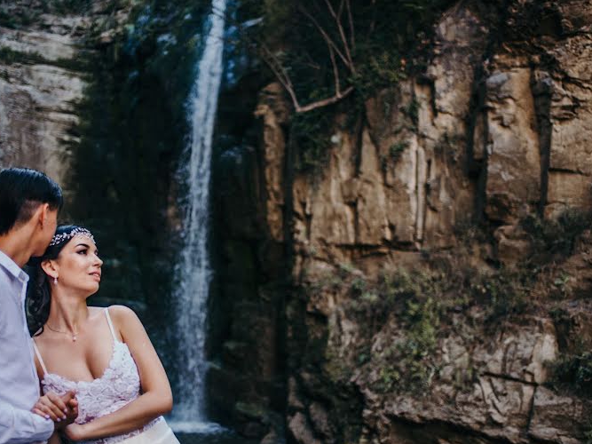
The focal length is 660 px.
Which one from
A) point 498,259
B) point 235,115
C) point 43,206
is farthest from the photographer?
point 235,115

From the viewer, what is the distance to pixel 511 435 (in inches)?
291

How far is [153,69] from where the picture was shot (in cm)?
1462

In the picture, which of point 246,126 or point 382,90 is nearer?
point 382,90

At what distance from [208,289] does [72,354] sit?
10051mm

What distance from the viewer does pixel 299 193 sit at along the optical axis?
10532 mm

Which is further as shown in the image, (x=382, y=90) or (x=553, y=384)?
(x=382, y=90)

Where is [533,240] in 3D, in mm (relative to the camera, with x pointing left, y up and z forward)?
(-3015, -234, 8613)

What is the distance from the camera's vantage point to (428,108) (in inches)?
383

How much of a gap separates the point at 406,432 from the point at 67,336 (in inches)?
247

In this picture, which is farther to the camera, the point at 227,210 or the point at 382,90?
the point at 227,210

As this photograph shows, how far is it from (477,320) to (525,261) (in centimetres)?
97

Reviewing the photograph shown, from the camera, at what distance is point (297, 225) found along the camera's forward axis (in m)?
10.5

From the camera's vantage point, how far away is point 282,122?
1116cm

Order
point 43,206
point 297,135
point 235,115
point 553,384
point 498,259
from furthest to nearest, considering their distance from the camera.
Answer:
point 235,115
point 297,135
point 498,259
point 553,384
point 43,206

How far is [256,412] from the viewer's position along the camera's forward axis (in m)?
10.8

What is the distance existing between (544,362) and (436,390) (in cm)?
129

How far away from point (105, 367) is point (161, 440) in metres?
0.38

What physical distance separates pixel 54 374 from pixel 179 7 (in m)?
13.5

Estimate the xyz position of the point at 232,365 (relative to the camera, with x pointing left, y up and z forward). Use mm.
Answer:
(1127, -2561, 11754)

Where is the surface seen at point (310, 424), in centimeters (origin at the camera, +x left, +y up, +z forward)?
(-20, -286, 932)

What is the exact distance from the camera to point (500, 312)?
8331 mm

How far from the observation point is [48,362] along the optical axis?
104 inches
